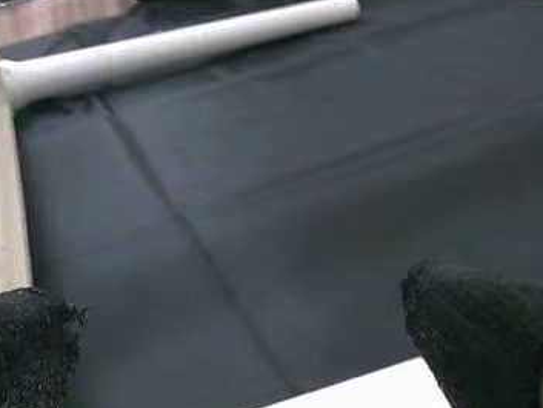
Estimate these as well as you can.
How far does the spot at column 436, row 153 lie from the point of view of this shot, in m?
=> ~0.462 metres
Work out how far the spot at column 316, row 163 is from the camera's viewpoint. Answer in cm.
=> ~46.9 centimetres
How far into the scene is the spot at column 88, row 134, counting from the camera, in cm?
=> ~56.5 centimetres
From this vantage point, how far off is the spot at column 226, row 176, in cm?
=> ~46.9 centimetres
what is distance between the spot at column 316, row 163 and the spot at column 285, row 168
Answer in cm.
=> ~2.3 centimetres
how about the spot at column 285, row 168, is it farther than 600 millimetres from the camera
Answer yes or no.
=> No
